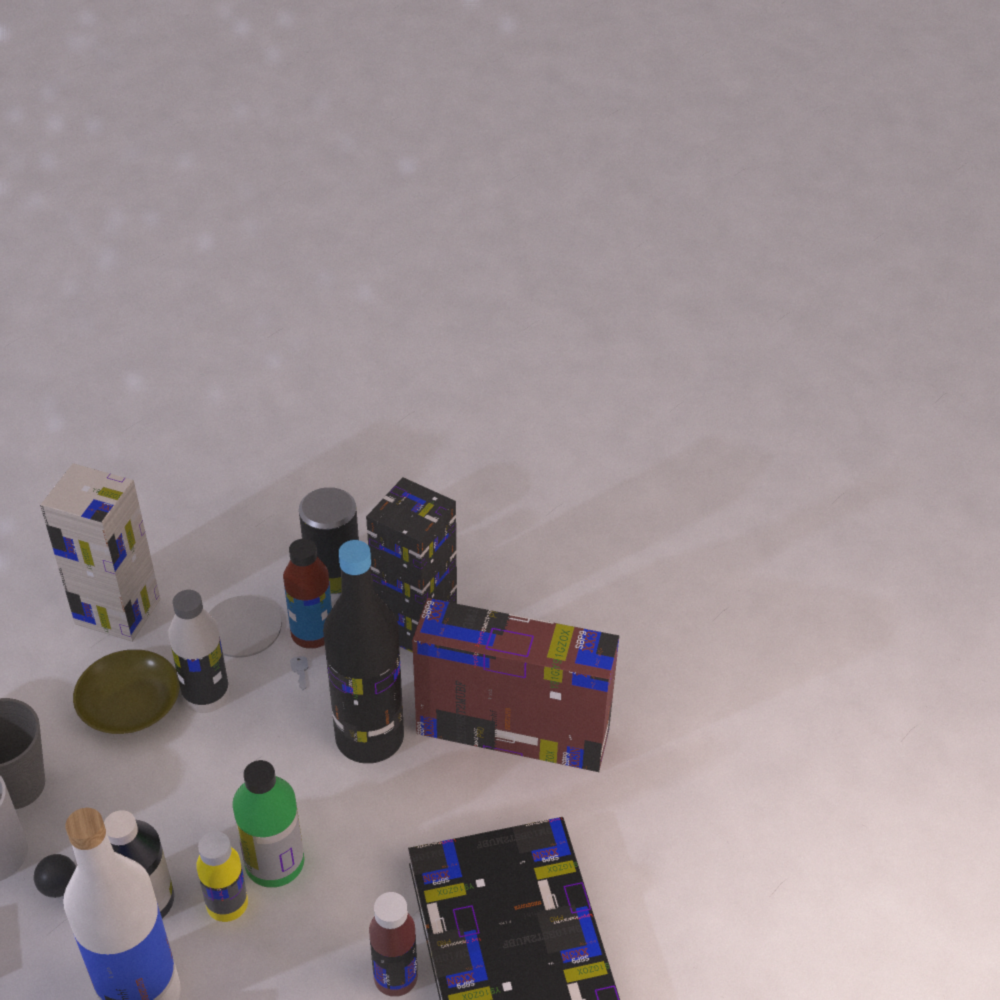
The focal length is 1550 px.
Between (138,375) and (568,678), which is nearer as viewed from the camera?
(568,678)

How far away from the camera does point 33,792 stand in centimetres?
162.3

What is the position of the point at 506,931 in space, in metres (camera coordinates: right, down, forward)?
(0.006, 0.420, 1.504)

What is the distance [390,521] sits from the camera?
64.91 inches

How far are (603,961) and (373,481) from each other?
724 mm

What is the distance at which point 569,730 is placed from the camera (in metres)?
1.628

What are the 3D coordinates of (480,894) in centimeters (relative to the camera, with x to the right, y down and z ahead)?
(-1.9, 39.1, 153.1)

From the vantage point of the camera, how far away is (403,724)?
5.540 ft

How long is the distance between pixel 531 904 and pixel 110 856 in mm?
434

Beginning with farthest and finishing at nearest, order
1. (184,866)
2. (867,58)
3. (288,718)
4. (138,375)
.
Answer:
1. (867,58)
2. (138,375)
3. (288,718)
4. (184,866)

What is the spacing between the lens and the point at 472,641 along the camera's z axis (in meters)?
1.581

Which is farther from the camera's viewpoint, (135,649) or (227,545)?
(227,545)

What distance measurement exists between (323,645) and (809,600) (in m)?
0.578

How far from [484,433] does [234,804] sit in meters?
0.699

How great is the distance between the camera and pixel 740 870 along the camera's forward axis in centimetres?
158.9

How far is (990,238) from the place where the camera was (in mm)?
2348

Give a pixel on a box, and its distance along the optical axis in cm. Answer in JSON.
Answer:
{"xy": [413, 552], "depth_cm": 164.9}

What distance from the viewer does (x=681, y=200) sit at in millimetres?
2406
